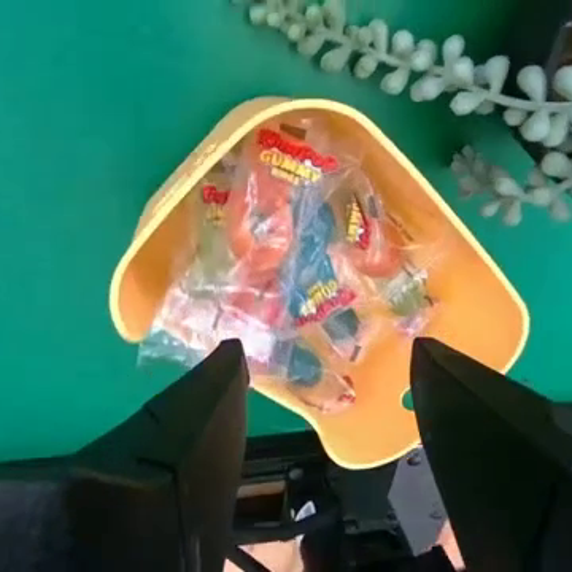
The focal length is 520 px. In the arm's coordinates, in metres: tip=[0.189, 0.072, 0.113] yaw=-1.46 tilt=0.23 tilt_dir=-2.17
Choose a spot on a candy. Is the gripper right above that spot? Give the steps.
Candy: at (305, 270)
Spot straight below the gripper: (274, 243)
Error right in the image ≈ 0.012 m
Error up in the image ≈ -0.015 m
Image right, in the arm's axes = (cos(yaw), sin(yaw)) = (cos(-1.46), sin(-1.46)) = (0.111, -0.994)
Image up, in the arm's axes = (-sin(yaw), cos(yaw)) = (0.994, 0.111)
Move = error right · image right + error up · image up = 0.012 · (0.111, -0.994) + (-0.015) · (0.994, 0.111) = (-0.014, -0.014) m
New position = tip + move = (0.189, 0.072) + (-0.014, -0.014) = (0.175, 0.058) m
Length of the move = √((-0.014)² + (-0.014)²) = 0.01980 m
Lined up (within 0.02 m)? 0.01980 < 0.02, so yes
